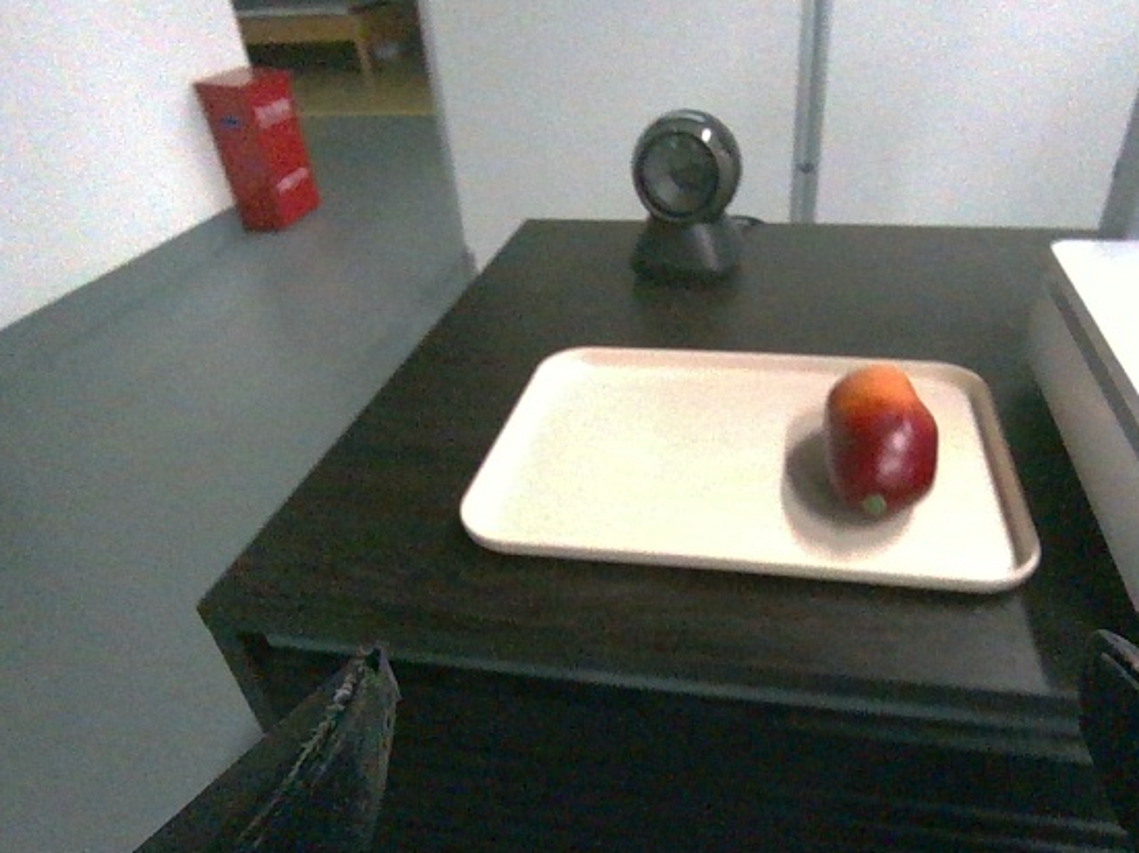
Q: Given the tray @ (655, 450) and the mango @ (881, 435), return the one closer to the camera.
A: Going with the mango.
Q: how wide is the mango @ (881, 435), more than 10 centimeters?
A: No.
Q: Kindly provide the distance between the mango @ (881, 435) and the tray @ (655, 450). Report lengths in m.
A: Roughly 0.148 meters.
